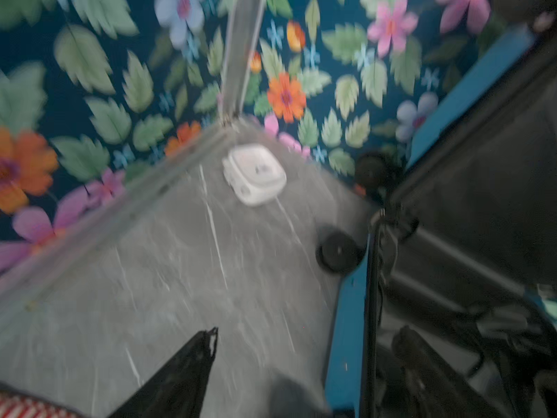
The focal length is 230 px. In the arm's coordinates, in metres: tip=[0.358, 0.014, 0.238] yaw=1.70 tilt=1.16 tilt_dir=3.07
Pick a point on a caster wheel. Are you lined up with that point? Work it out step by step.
Caster wheel: pixel (337, 254)
Spot straight below the gripper: (220, 382)
Gap right in the image ~ 0.138 m
Gap up in the image ~ 0.156 m
Image right, in the arm's axes = (cos(yaw), sin(yaw)) = (cos(1.70), sin(1.70)) = (-0.129, 0.992)
Image up, in the arm's axes = (-sin(yaw), cos(yaw)) = (-0.992, -0.129)
Move = gap right * image right + gap up * image up = 0.138 * (-0.129, 0.992) + 0.156 * (-0.992, -0.129) = (-0.173, 0.117) m
Goal = tip + move = (0.358, 0.014) + (-0.173, 0.117) = (0.185, 0.131) m
Length of the move = sqrt((-0.173)**2 + 0.117**2) = 0.209 m
Lined up (within 0.02 m)? 0.209 >= 0.02, so no
